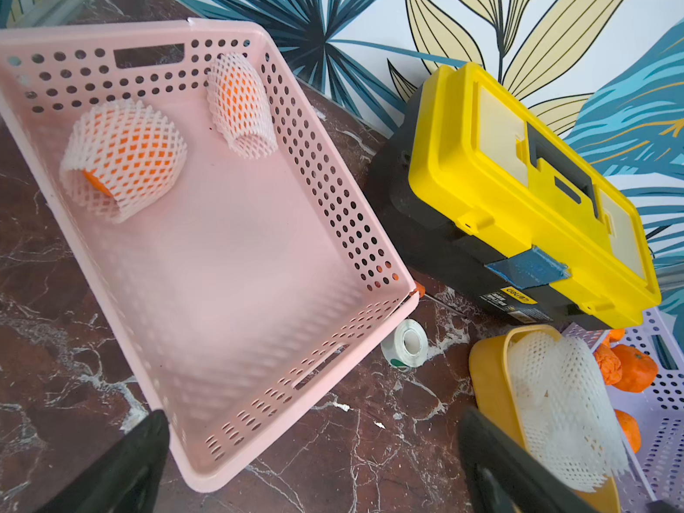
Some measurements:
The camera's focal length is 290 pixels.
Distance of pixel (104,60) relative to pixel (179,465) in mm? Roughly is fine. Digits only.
315
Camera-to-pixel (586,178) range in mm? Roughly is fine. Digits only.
397
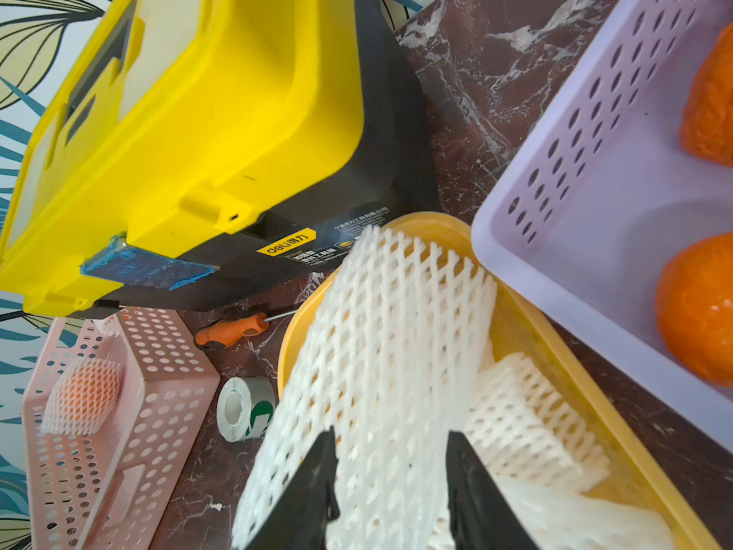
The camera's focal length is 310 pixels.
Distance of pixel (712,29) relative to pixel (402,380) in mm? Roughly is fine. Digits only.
248
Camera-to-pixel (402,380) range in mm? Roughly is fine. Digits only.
141
